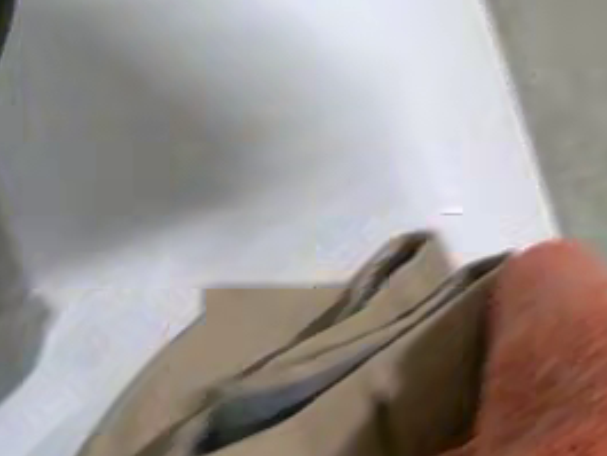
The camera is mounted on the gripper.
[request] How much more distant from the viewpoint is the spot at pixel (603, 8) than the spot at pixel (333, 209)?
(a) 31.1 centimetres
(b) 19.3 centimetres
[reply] (b) 19.3 centimetres
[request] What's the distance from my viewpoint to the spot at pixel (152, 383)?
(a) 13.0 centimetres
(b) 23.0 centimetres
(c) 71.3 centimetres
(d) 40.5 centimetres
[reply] (b) 23.0 centimetres
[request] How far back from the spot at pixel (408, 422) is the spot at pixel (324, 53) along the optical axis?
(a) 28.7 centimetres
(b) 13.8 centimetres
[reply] (b) 13.8 centimetres
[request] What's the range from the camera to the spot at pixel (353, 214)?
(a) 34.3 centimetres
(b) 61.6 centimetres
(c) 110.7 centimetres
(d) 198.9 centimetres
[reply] (a) 34.3 centimetres
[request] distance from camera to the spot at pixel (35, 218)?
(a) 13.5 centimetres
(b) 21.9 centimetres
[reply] (b) 21.9 centimetres
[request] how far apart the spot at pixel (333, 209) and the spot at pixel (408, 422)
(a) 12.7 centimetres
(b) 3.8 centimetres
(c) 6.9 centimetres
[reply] (a) 12.7 centimetres
